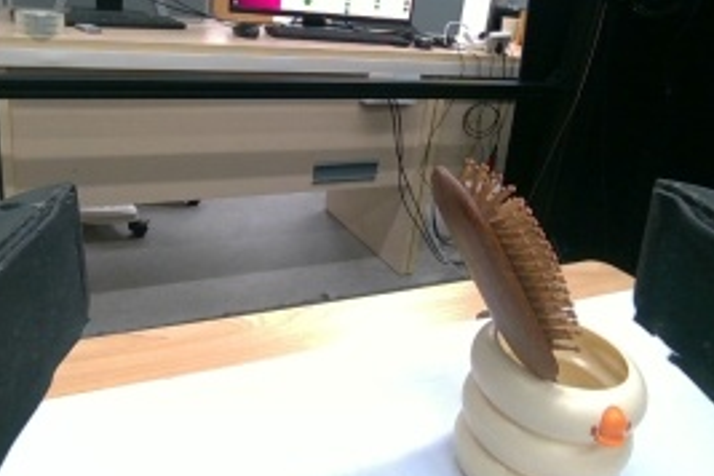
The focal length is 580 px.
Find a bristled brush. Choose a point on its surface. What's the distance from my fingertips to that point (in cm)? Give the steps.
Where the fingertips would meet: pixel (347, 206), depth: about 11.4 cm
Bristled brush: pixel (506, 252), depth: about 30.0 cm
Forward = object depth - fingertip depth = 30.0 - 11.4 = 18.6 cm
Right of the fingertips: about 9.8 cm
Down from the fingertips: about 3.6 cm
Total distance = sqrt(forward^2 + right^2 + down^2) = sqrt(18.6^2 + 9.8^2 + 3.6^2) = 21.3 cm
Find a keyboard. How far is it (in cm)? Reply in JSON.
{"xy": [156, 25], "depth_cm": 157.7}
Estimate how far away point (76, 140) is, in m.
1.386
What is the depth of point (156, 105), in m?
1.425
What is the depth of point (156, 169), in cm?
149.2
